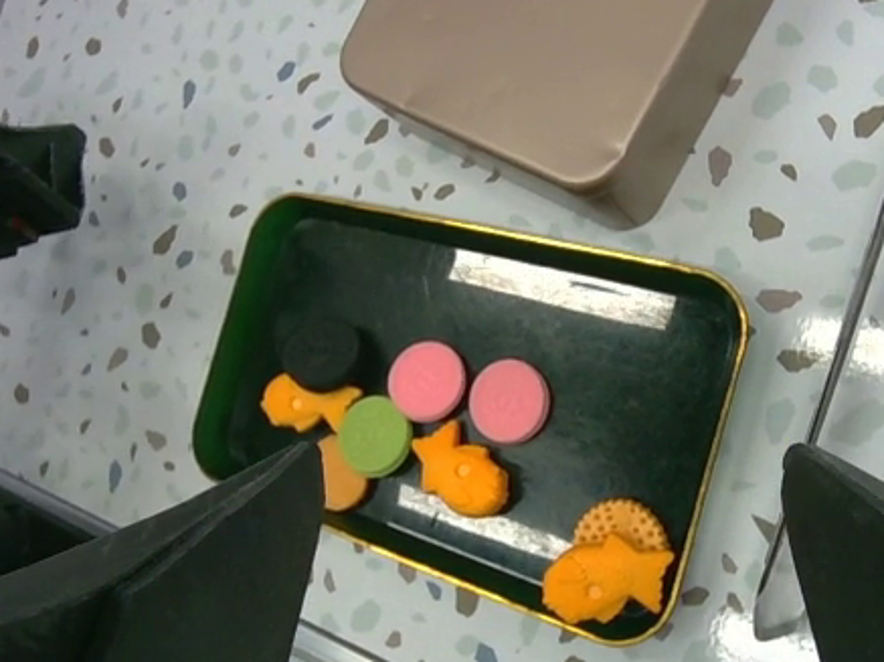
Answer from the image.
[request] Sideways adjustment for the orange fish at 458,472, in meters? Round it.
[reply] 0.05 to the left
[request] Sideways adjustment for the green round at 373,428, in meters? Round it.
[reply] 0.10 to the left
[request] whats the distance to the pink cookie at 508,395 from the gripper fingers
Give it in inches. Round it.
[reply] 11
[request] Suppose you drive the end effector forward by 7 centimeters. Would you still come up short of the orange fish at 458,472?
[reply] Yes
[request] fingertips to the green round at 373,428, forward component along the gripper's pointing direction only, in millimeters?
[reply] 176
